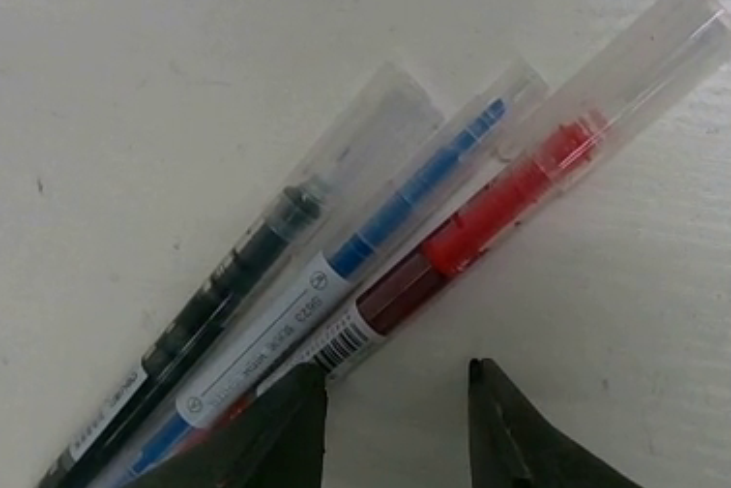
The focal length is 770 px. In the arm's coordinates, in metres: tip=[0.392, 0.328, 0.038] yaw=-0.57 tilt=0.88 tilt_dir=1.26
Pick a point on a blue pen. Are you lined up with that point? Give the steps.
Blue pen: pixel (455, 152)
Spot straight below the gripper: (406, 373)
Gap right in the picture ≈ 0.013 m
Gap up in the picture ≈ 0.043 m
Picture right, in the arm's axes = (cos(yaw), sin(yaw)) = (cos(-0.57), sin(-0.57)) = (0.842, -0.540)
Picture up, in the arm's axes = (-sin(yaw), cos(yaw)) = (0.540, 0.842)
Move = gap right × picture right + gap up × picture up = 0.013 × (0.842, -0.540) + 0.043 × (0.540, 0.842) = (0.034, 0.029) m
Target = tip + move = (0.392, 0.328) + (0.034, 0.029) = (0.426, 0.357) m
Length of the move = √(0.034² + 0.029²) = 0.045 m
Lined up (within 0.02 m)? 0.045 ≥ 0.02, so no
